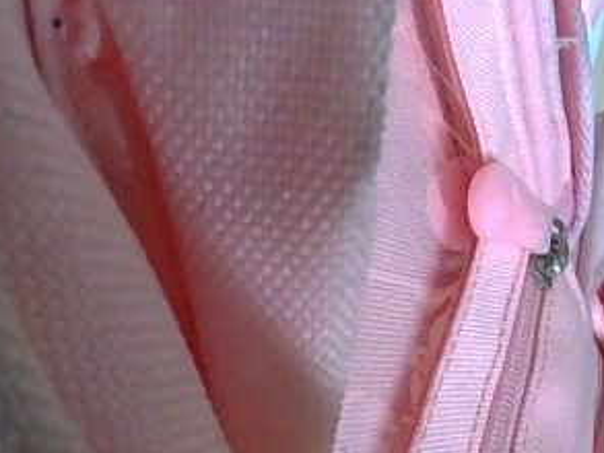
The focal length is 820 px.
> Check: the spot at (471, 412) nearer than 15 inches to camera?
yep
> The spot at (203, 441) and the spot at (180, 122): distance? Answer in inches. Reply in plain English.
Around 1.1 inches, point to point.
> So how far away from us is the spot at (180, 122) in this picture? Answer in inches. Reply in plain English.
Somewhere near 2.9 inches.
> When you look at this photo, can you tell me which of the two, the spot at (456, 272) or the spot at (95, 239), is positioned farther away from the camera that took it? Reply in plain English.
My answer is the spot at (456, 272).
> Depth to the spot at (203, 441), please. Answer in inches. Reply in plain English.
Roughly 2.6 inches.
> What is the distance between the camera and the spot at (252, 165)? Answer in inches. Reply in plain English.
3.0 inches.
